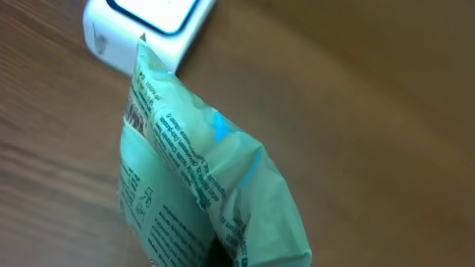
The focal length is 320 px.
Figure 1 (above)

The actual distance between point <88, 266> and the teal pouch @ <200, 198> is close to 23 centimetres.
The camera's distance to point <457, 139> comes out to 41 centimetres.
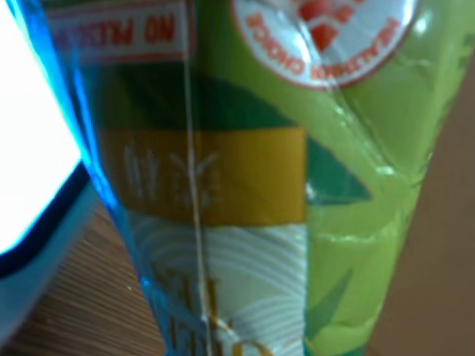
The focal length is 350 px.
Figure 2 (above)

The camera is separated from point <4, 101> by 10 centimetres.
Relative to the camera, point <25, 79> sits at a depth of 10 centimetres.
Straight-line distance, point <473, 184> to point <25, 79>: 28 centimetres.
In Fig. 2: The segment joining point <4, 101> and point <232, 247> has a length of 8 centimetres.
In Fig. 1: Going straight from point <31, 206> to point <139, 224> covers 21 centimetres.
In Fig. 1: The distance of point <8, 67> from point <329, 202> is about 34 centimetres.
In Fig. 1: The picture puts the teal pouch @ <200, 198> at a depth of 9 centimetres.
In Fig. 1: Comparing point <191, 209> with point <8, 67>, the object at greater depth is point <8, 67>.
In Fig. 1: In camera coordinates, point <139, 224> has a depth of 12 centimetres.
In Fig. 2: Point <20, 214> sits 10 centimetres from the camera.
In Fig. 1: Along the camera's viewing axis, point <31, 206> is 27 centimetres out.
